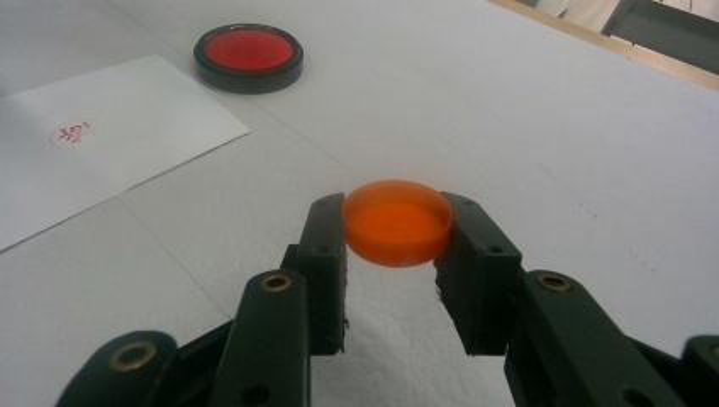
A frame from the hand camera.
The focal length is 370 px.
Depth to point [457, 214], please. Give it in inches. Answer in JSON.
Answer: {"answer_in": 3.2}
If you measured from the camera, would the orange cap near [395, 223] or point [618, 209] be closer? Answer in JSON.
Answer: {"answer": "orange cap near [395, 223]"}
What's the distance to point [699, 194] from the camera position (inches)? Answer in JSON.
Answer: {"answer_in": 8.4}
